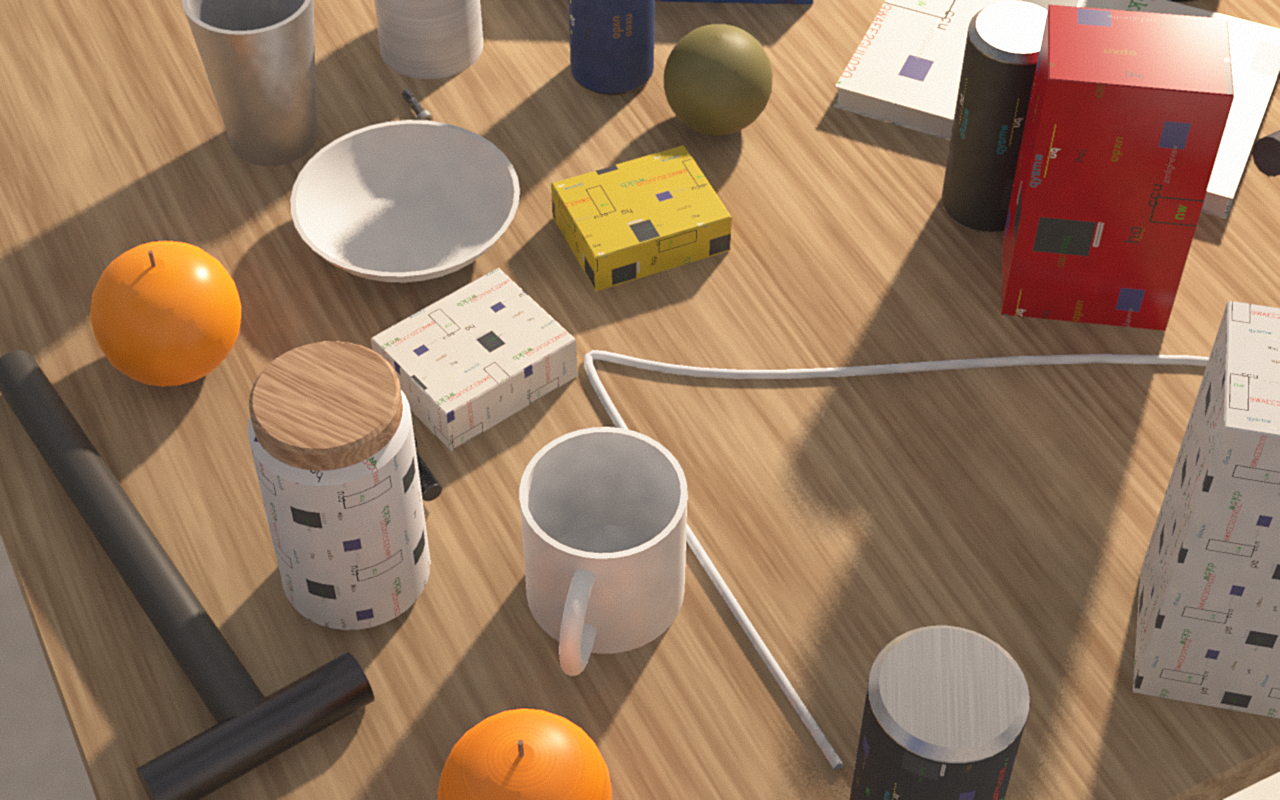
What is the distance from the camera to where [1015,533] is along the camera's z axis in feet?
3.321

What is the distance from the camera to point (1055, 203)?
104.6cm

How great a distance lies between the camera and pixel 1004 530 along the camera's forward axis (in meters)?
1.013

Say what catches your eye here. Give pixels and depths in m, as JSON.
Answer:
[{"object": "cup", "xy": [260, 73], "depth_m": 1.133}, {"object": "mug", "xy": [603, 514], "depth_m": 1.004}]

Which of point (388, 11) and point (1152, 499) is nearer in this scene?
point (1152, 499)

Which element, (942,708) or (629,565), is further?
(629,565)

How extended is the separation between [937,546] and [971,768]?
0.226 meters

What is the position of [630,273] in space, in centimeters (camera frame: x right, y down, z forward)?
(-0.5, -7.2, 112.6)

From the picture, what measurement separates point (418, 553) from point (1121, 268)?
41.5 cm

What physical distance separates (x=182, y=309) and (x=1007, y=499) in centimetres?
44.2

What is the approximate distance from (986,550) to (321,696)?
0.342 m

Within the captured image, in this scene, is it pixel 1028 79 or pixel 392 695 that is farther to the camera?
pixel 1028 79

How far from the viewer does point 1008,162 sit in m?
1.111

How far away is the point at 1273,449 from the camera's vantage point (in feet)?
2.636

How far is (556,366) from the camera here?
3.489 ft

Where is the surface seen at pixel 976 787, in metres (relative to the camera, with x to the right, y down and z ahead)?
(0.138, 0.159, 0.807)

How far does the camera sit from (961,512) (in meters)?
1.021

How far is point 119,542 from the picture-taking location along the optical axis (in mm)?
978
